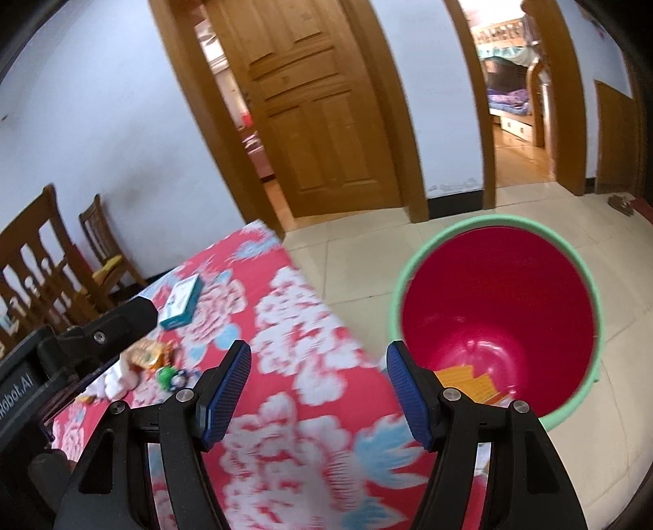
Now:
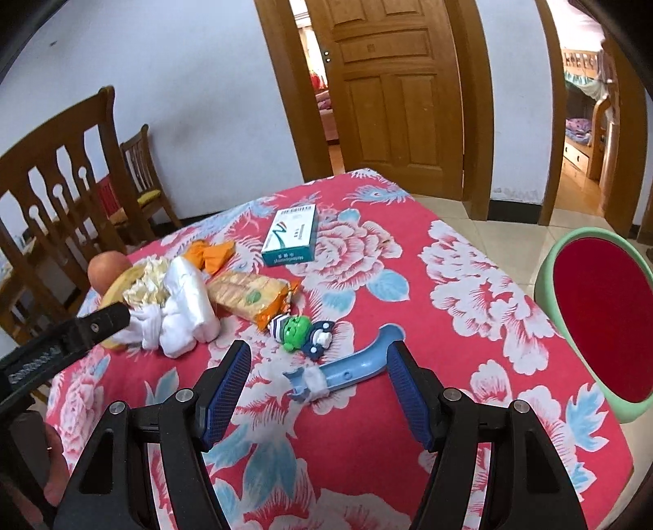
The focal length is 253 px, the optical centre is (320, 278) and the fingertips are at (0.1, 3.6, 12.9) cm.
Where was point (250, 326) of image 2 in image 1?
[153, 376]
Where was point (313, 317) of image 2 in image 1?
[182, 366]
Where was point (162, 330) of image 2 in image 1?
[105, 385]
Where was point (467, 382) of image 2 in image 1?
[258, 410]
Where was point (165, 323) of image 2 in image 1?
[106, 380]
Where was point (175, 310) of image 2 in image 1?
[110, 371]
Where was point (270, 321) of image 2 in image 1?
[155, 372]
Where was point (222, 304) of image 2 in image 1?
[134, 363]
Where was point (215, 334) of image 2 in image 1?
[135, 383]
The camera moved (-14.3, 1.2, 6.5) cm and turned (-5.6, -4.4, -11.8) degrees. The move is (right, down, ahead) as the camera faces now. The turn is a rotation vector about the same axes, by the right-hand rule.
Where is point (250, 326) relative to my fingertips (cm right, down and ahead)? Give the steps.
In image 1: (153, 376)
Lens distortion: too large to triangulate
Depth by eye ≈ 19.7 cm
Right of the camera ≈ -5.7 cm
Down from the camera ≈ 3.9 cm
Offset = (right, down, depth) - fingertips = (-5.7, 3.9, 19.7) - (0.1, 3.6, 12.9) = (-5.8, 0.3, 6.8) cm
Would closing now pinch that exact spot? no
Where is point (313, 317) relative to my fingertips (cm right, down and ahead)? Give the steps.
In image 1: (182, 366)
Lens distortion: too large to triangulate
Depth by eye ≈ 19.2 cm
Right of the camera = (x - centre x) · depth / focal length = (313 - 320) · 19.2 / 253 = -0.5 cm
Down from the camera = (y - centre y) · depth / focal length = (317 - 278) · 19.2 / 253 = 3.0 cm
Offset = (right, down, depth) - fingertips = (-0.5, 3.0, 19.2) - (0.1, 3.6, 12.9) = (-0.6, -0.6, 6.3) cm
Would closing now pinch that exact spot? no
